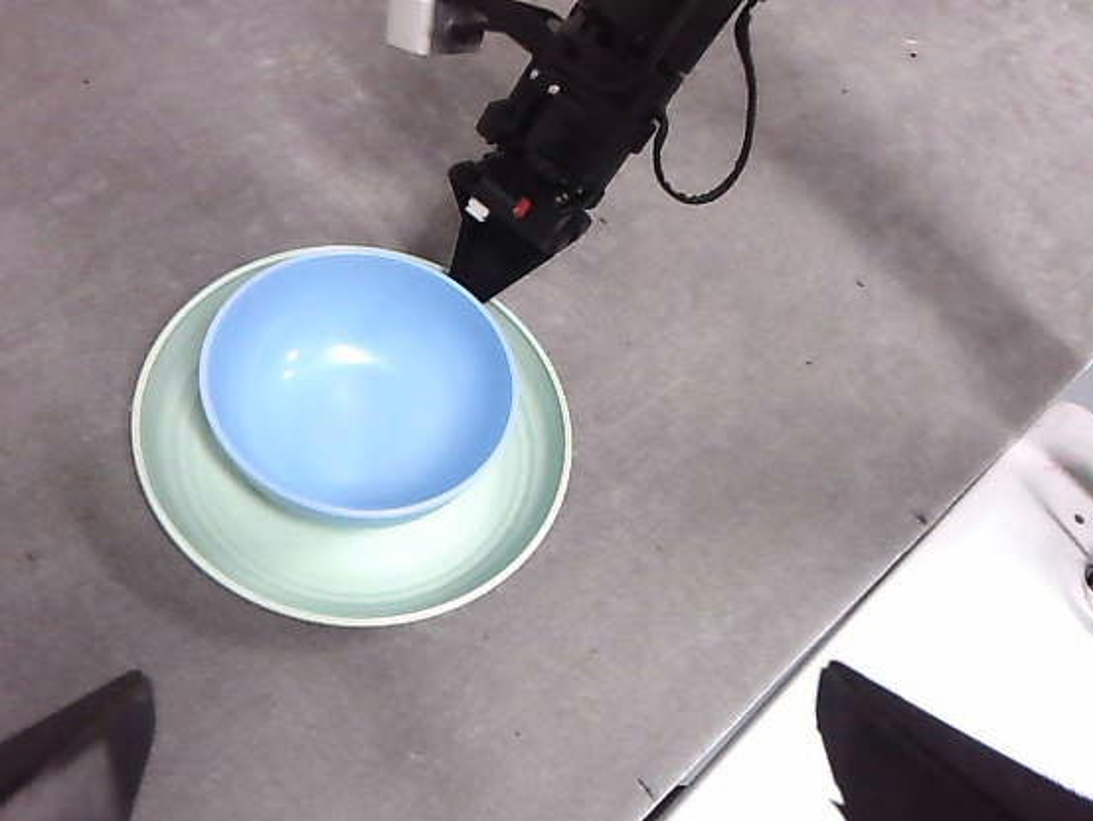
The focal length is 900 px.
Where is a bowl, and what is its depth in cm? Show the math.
Location: (358, 384)
Opposite edges: (200, 385), (514, 385)
Apparent size = 514 - 200 = 314 px
Physical size ≈ 14.2 cm
Distance = focal length * physical size / apparent size = 900 * 14.2 / 314 = 40.7 cm
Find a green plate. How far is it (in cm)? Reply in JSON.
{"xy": [323, 572], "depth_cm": 39.6}
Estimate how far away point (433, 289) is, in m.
0.441
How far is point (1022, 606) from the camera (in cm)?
46.4
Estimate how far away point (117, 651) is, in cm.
37.1
